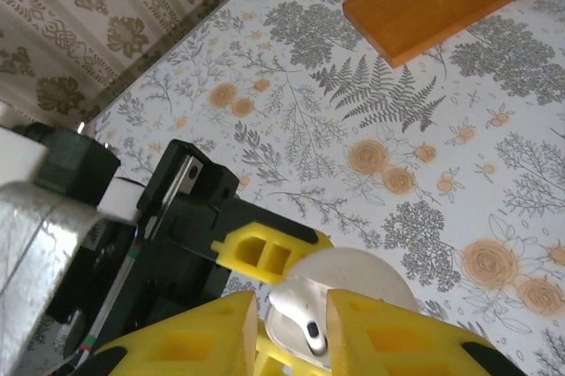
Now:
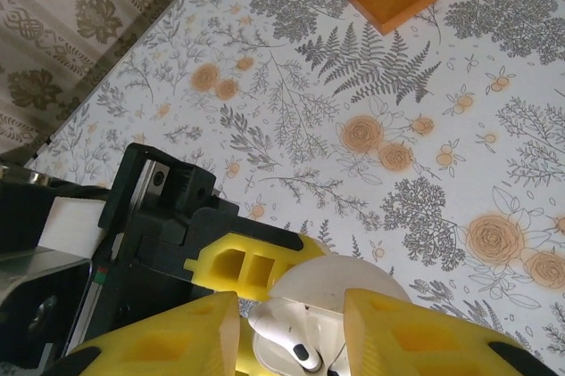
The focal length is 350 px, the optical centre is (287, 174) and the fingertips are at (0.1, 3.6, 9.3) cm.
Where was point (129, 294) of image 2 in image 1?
[158, 269]
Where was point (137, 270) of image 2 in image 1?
[169, 247]
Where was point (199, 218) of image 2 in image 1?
[228, 207]
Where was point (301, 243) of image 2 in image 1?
[316, 237]
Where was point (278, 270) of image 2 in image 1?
[293, 259]
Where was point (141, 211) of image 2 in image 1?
[177, 197]
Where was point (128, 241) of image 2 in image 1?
[162, 222]
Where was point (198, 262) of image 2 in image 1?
[224, 244]
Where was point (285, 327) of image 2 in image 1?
[302, 304]
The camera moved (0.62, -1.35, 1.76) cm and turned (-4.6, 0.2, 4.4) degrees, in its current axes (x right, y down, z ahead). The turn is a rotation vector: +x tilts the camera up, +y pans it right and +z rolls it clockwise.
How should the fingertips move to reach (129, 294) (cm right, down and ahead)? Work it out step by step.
In image 1: (158, 269)
Lens distortion: small
With the camera's turn undone = (158, 269) rotated by (4.6, -0.2, -4.4) degrees = (166, 249)
Shift in y = 249 - 294 = -45 px
Pixels from centre = 249 - 174 = 75 px
Depth = (focal length · move down - pixels from centre · move ahead) / shift = (350 · (-1.35) - 75 · 1.76) / (-45) = (-472.5 - 132) / (-45) = -604.5 / (-45) = 13.4 cm
Right of the camera = (x - centre x) · depth / focal length = (129 - 287) · 13.4 / 350 = -6.0 cm
Down from the camera = (y - centre y) · depth / focal length = (294 - 174) · 13.4 / 350 = 4.6 cm
From the fingertips = (right, down, depth) - fingertips = (-6.0, 4.6, 13.4) - (0.1, 3.6, 9.3) = (-6.1, 1.0, 4.1) cm
Is that point where the fingertips would close? no
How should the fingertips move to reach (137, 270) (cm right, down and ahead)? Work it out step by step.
In image 1: (169, 247)
Lens distortion: small
With the camera's turn undone = (169, 247) rotated by (4.6, -0.2, -4.4) degrees = (174, 227)
Shift in y = 227 - 270 = -43 px
Pixels from centre = 227 - 174 = 53 px
Depth = (focal length · move down - pixels from centre · move ahead) / shift = (350 · (-1.35) - 53 · 1.76) / (-43) = (-472.5 - 93.28) / (-43) = -565.78 / (-43) = 13.2 cm
Right of the camera = (x - centre x) · depth / focal length = (137 - 287) · 13.2 / 350 = -5.7 cm
Down from the camera = (y - centre y) · depth / focal length = (270 - 174) · 13.2 / 350 = 3.6 cm
From the fingertips = (right, down, depth) - fingertips = (-5.7, 3.6, 13.2) - (0.1, 3.6, 9.3) = (-5.8, 0.0, 3.9) cm
Is that point where the fingertips would close? no
